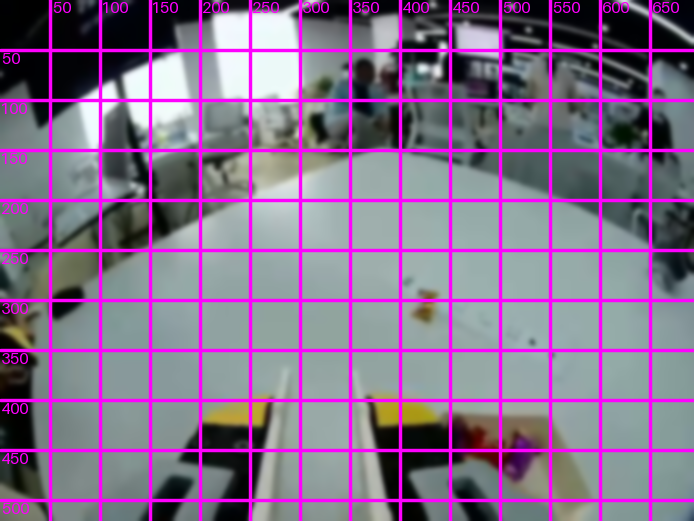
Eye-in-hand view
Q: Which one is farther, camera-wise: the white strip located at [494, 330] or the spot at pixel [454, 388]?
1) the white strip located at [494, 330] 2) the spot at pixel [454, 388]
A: 1
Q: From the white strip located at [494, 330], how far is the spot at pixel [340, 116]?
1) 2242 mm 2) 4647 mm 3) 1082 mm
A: 1
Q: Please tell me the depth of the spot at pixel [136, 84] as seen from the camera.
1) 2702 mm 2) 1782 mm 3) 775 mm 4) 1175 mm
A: 1
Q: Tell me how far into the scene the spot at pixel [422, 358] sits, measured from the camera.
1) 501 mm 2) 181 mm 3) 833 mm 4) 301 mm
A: 4
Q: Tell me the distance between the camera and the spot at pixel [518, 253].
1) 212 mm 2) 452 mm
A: 2
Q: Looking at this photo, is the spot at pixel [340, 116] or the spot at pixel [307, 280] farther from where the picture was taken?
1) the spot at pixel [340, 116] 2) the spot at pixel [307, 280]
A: 1
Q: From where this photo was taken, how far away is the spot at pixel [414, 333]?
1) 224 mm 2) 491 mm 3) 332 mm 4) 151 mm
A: 3
